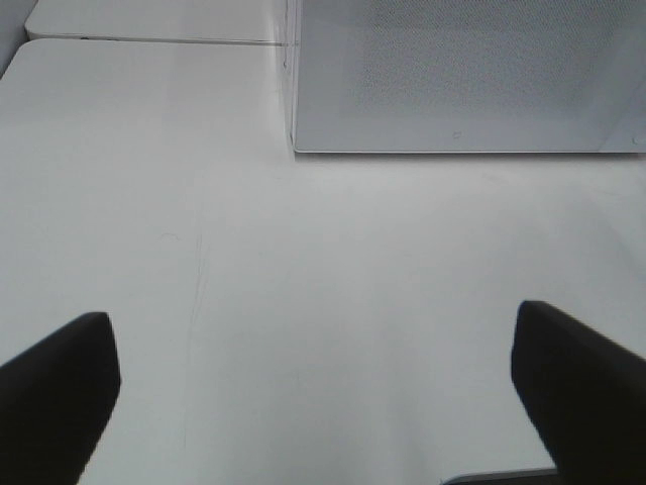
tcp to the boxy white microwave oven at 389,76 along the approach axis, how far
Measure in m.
0.388
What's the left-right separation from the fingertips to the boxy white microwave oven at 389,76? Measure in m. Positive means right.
+0.070
